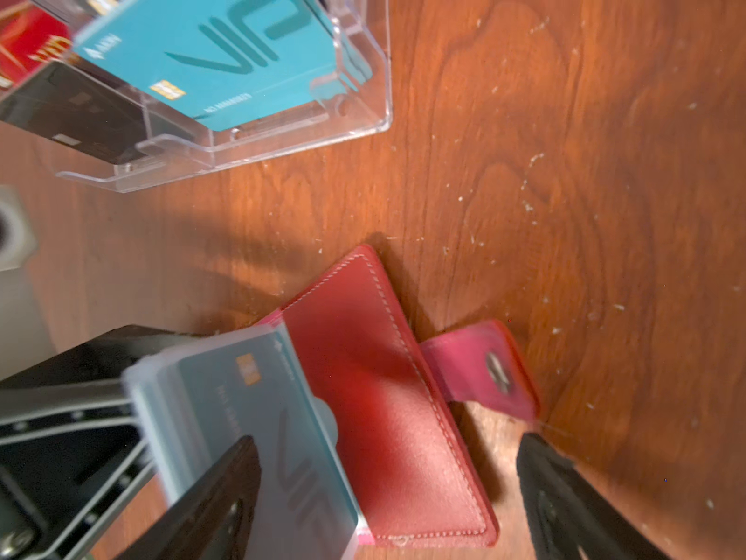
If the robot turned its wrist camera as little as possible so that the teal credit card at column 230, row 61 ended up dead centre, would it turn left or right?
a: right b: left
b: left
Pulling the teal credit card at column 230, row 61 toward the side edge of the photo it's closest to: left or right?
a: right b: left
b: left
